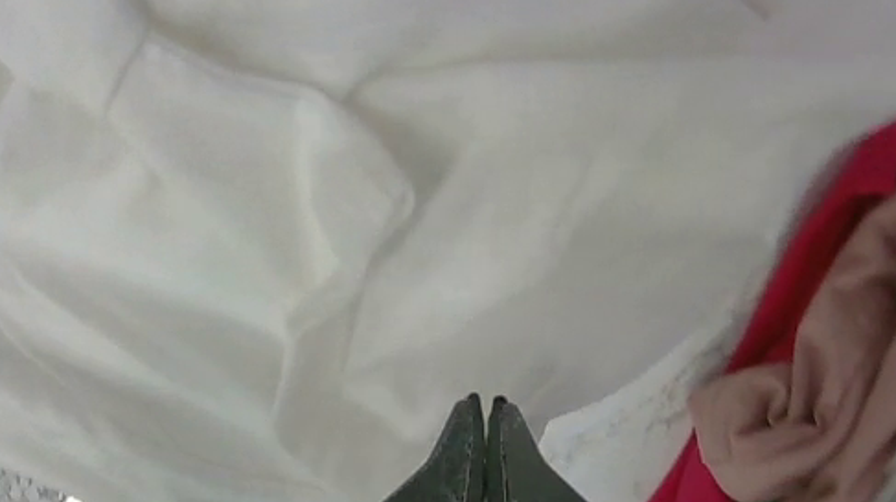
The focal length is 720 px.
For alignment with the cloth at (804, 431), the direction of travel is right.
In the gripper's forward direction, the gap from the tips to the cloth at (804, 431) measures 4.2 cm.
